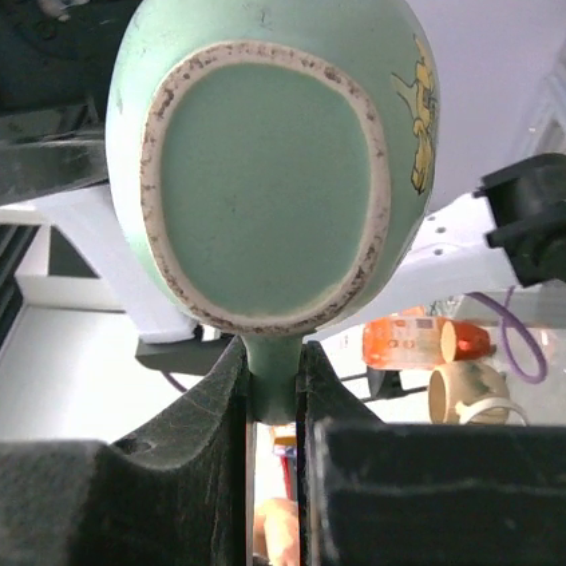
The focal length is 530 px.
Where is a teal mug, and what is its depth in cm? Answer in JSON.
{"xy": [273, 118], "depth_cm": 8.9}
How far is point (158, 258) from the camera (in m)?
0.096
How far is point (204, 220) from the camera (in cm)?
9.4
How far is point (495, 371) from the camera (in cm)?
67.5
